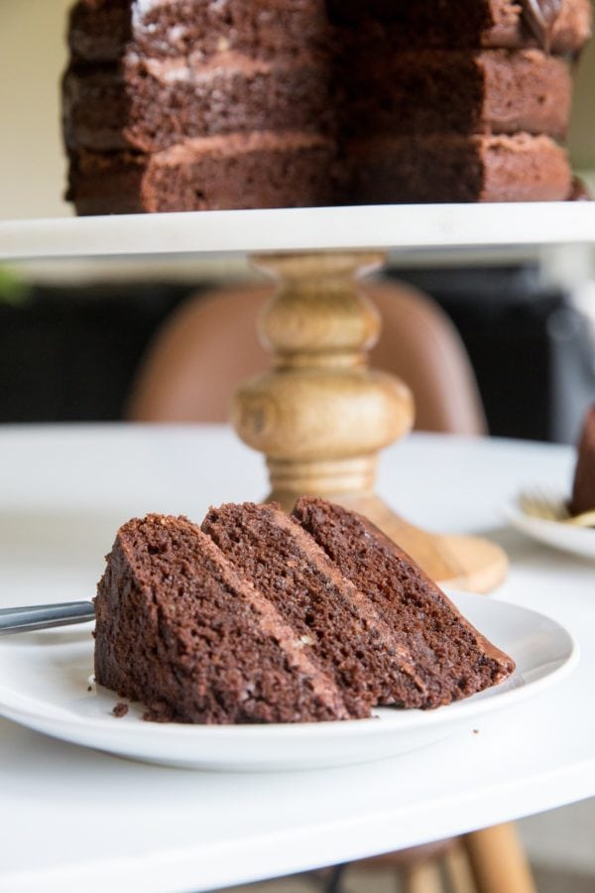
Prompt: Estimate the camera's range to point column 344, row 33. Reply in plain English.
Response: Seen from the camera, point column 344, row 33 lies at a depth of 1.23m.

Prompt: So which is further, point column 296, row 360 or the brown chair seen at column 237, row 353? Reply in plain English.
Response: Between point column 296, row 360 and the brown chair seen at column 237, row 353, the more distant from the lens is the brown chair seen at column 237, row 353.

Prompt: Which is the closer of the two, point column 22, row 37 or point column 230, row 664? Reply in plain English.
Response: Of point column 22, row 37 and point column 230, row 664, nearest the camera position is point column 230, row 664.

